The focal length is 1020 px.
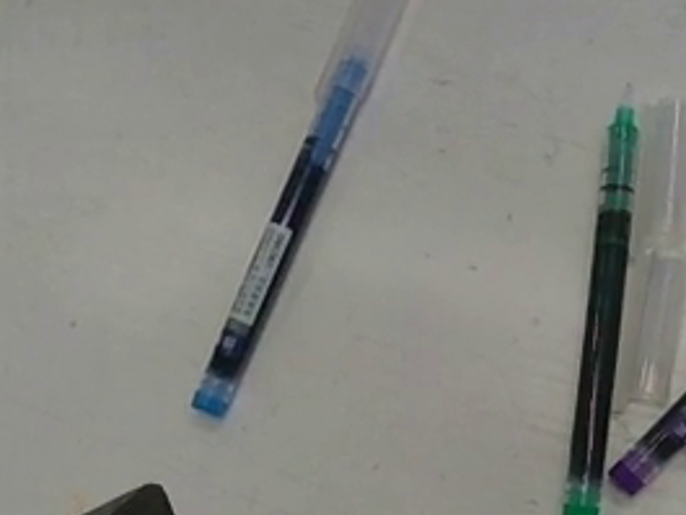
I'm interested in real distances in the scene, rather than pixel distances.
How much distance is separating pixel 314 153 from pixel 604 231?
0.288 ft

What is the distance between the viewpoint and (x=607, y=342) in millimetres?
265

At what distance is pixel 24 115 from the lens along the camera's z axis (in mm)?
347

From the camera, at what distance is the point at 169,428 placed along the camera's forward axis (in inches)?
11.87

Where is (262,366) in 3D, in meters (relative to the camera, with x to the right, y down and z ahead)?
(-0.023, 0.032, 0.299)

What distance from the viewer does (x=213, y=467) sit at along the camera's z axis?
294mm

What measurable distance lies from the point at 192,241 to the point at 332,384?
0.06m

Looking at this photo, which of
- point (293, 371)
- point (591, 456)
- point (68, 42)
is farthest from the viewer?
point (68, 42)

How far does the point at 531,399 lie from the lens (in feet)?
0.89

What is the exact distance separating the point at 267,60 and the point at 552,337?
0.408 ft

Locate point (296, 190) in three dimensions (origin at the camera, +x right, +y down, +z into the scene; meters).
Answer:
(-0.013, -0.019, 0.304)

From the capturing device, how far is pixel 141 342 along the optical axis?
31.2 centimetres

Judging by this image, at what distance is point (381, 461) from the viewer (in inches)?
11.01

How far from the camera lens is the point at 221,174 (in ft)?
1.05

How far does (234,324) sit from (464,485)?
0.08m

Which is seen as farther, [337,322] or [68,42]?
[68,42]

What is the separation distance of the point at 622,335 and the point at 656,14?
0.311 feet

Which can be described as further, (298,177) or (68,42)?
(68,42)

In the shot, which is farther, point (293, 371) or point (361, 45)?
point (361, 45)

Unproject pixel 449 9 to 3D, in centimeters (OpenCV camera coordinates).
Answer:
(3.3, -7.3, 31.4)

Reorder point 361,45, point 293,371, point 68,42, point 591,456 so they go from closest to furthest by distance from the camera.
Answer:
point 591,456 < point 293,371 < point 361,45 < point 68,42

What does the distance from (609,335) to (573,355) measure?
0.01 metres

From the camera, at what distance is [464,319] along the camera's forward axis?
0.28m
